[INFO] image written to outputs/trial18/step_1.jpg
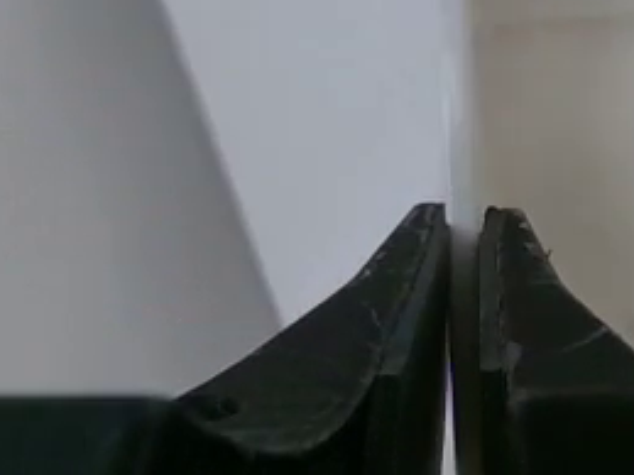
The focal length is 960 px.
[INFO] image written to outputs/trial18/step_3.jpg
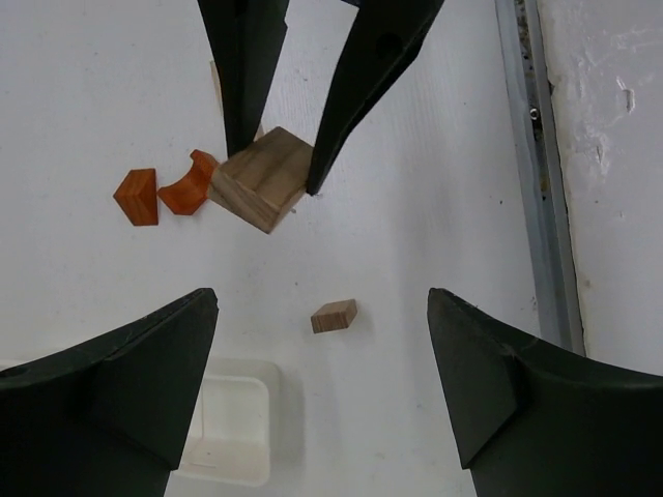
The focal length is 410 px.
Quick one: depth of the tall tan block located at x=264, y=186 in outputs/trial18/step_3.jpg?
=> 15.9 cm
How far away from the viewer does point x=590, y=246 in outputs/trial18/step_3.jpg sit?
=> 34.2 cm
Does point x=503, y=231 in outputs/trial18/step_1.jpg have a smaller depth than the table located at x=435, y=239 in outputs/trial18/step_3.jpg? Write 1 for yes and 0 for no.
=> 1
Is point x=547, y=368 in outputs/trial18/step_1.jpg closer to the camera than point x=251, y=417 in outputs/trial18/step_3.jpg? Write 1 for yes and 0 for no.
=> 1
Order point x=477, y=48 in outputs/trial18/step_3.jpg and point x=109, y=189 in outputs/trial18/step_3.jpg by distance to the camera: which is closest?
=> Point x=477, y=48 in outputs/trial18/step_3.jpg
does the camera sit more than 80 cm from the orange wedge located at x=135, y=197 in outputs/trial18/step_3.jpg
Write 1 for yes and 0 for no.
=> 0
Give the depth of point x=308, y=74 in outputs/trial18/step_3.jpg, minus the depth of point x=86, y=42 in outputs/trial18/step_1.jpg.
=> -24.8 cm
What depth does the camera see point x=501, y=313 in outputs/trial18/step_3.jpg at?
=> 36.3 cm
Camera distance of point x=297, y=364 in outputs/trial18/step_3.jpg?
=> 40.0 cm
